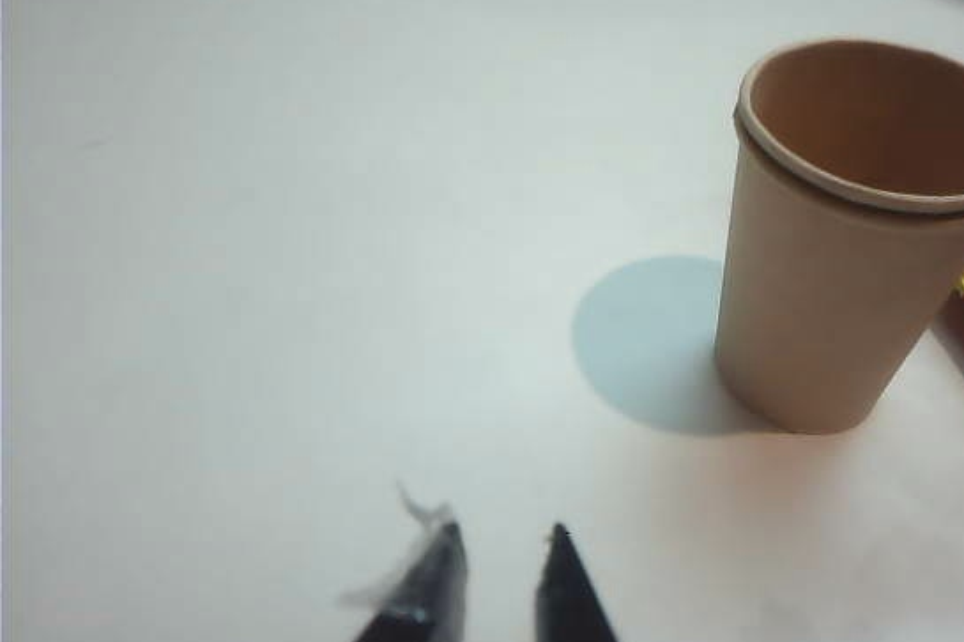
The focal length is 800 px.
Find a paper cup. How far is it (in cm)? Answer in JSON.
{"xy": [876, 232], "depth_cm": 18.0}
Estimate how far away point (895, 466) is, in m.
0.239
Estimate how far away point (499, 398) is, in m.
0.248
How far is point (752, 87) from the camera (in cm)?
20.6
